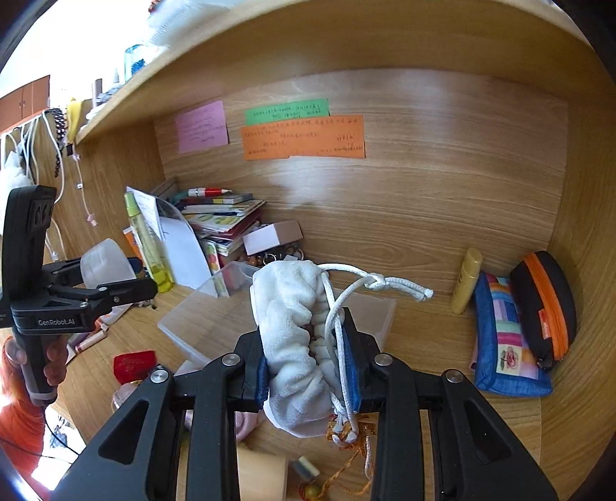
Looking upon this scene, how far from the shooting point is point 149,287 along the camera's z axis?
0.162 meters

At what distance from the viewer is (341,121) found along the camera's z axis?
292mm

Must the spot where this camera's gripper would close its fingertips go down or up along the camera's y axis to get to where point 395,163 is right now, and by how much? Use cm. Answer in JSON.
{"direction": "up", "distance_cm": 16.4}

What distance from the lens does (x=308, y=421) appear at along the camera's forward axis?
3.39 inches

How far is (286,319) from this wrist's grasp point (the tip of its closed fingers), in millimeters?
39

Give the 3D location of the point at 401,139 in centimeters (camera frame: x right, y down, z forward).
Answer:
(13.1, -15.6, 27.2)

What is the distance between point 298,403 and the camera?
3.11 inches

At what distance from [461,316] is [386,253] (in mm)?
164

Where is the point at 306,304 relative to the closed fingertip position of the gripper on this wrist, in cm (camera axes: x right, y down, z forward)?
(0.0, -1.5, -2.5)

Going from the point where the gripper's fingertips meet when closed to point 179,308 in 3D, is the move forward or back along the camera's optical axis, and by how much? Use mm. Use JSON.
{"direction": "forward", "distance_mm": 162}

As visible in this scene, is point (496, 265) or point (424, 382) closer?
point (424, 382)

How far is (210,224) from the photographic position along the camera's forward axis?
352 millimetres

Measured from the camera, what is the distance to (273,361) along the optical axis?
0.083 metres

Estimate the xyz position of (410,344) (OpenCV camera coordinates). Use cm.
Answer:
(14.6, 12.1, 28.8)

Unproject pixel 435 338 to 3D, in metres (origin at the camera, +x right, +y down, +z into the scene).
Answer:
(0.187, 0.117, 0.287)

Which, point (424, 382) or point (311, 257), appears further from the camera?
point (311, 257)

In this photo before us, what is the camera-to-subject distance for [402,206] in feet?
1.059

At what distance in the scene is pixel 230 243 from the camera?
0.372m

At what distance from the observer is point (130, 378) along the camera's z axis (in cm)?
24.1

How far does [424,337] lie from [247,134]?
42.3 cm

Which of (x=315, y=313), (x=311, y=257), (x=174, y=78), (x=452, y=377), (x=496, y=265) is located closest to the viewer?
(x=452, y=377)

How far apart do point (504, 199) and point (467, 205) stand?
63mm

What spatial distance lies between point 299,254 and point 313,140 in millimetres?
187

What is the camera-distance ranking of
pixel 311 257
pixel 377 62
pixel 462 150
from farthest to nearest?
pixel 311 257 > pixel 462 150 > pixel 377 62

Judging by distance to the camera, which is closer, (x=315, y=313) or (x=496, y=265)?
(x=315, y=313)

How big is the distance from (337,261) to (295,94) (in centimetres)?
28.6

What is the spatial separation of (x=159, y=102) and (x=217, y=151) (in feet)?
0.550
